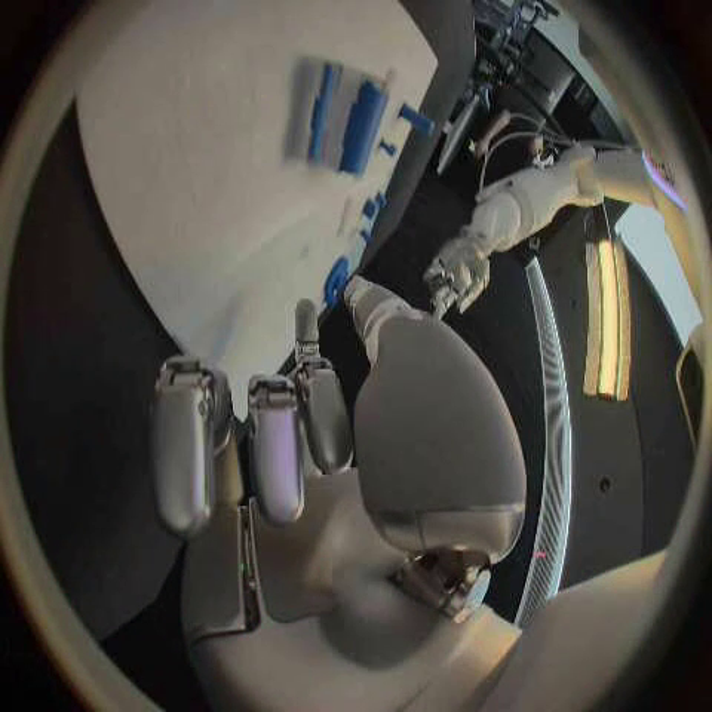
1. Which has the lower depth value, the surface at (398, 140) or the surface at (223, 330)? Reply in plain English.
Closer: the surface at (223, 330)
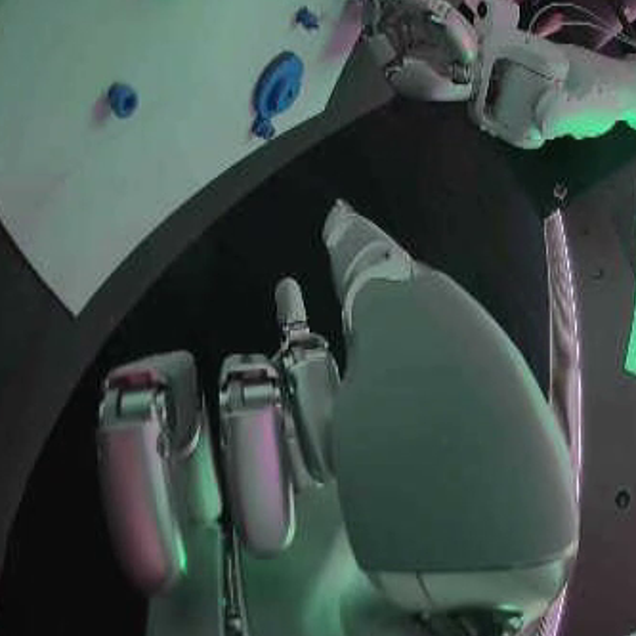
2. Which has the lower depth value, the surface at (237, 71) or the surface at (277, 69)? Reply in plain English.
Closer: the surface at (237, 71)
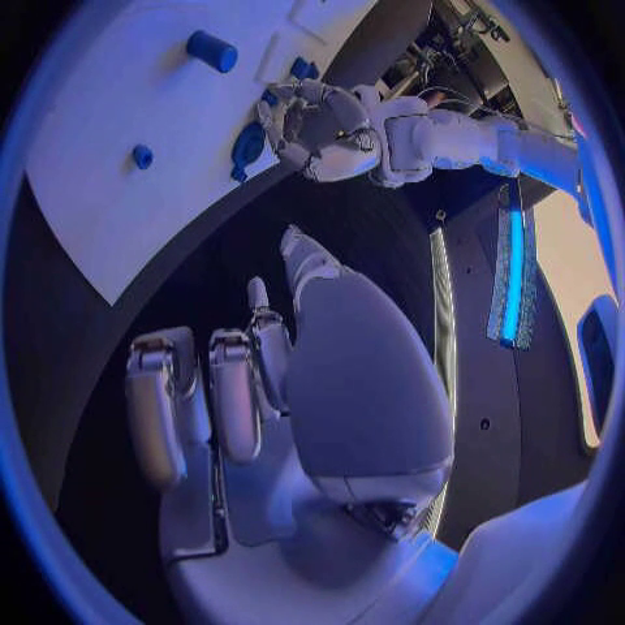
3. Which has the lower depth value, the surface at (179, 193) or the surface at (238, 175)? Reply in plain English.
Closer: the surface at (179, 193)
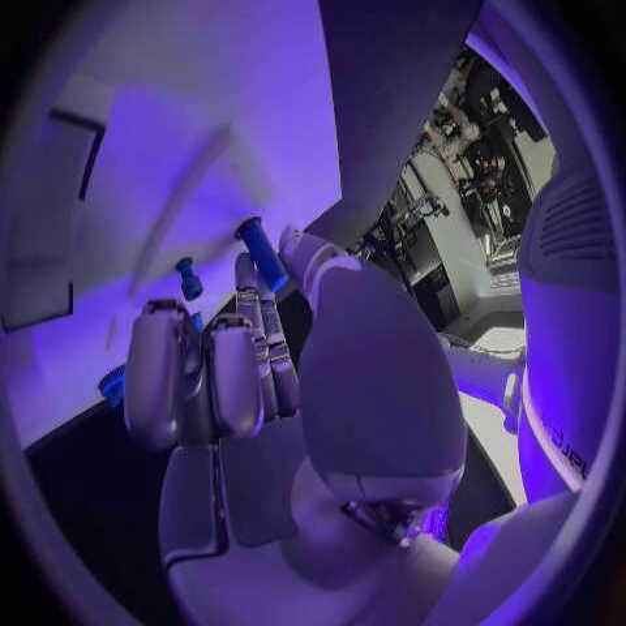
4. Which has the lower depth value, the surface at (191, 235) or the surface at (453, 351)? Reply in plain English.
Closer: the surface at (191, 235)
